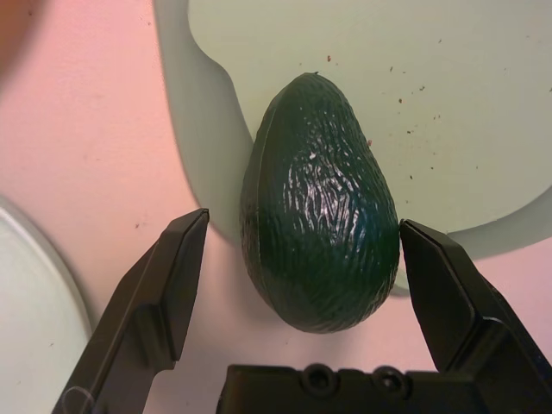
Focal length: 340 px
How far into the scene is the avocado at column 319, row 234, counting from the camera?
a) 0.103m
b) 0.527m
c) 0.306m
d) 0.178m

a

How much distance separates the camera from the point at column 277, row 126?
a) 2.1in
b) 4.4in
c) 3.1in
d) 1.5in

b

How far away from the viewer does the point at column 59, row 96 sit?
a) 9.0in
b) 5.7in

b

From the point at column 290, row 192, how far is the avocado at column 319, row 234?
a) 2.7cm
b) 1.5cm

b

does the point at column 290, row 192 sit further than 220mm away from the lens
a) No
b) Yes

a

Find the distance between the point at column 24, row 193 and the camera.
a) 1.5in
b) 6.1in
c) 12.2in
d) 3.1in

b

